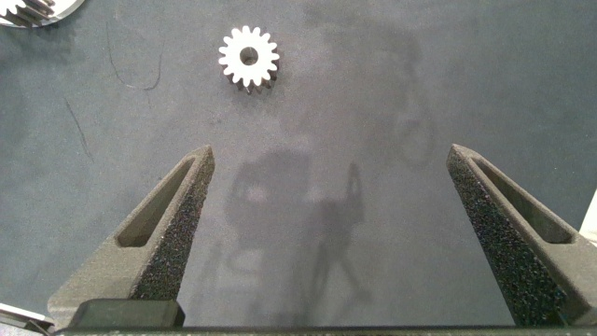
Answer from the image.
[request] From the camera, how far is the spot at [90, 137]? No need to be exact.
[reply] The spot at [90, 137] sits about 27 cm away.
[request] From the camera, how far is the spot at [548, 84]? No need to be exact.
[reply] The spot at [548, 84] sits about 30 cm away.
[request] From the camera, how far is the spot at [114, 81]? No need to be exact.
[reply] The spot at [114, 81] sits about 27 cm away.
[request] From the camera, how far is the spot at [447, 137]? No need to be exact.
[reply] The spot at [447, 137] sits about 30 cm away.
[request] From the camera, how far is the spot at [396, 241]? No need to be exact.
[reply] The spot at [396, 241] sits about 30 cm away.
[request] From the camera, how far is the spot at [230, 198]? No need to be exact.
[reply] The spot at [230, 198] sits about 29 cm away.
